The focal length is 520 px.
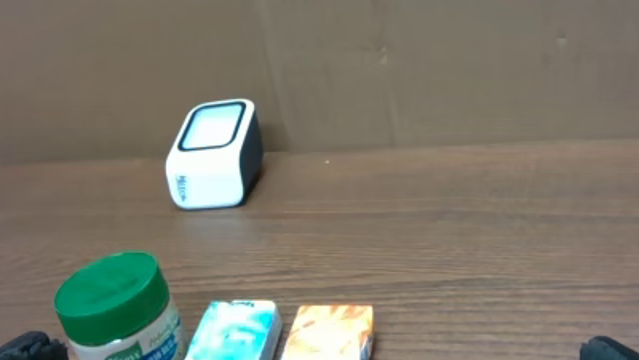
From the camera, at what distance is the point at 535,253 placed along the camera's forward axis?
0.41 metres

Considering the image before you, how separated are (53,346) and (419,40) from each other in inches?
21.69

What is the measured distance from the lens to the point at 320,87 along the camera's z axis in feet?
2.15

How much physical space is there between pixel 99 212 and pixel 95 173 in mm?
154

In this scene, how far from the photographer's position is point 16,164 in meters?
0.90

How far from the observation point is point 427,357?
13.29 inches

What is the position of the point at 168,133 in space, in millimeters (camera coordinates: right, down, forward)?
(-223, -69, 772)

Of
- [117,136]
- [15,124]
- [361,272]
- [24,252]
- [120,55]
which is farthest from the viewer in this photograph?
[15,124]

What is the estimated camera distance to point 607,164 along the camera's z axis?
51.3 centimetres

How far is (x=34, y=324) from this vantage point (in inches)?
17.97

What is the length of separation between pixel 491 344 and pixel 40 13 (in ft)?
2.46

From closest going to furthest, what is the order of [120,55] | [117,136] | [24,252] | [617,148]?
1. [617,148]
2. [24,252]
3. [120,55]
4. [117,136]

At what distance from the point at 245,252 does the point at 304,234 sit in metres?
0.06

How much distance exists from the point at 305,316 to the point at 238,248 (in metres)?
0.17

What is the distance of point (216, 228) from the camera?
0.55 meters

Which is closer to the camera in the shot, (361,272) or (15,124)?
(361,272)

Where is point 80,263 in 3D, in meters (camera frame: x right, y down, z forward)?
(-0.247, 0.086, 0.541)

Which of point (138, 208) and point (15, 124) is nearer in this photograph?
point (138, 208)

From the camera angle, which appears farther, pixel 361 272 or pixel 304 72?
pixel 304 72

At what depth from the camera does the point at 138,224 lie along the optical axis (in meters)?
0.59

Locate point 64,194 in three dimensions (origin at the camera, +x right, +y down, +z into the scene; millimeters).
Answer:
(-354, 20, 727)

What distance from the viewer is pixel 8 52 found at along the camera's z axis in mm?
808

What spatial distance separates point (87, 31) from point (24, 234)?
0.30m
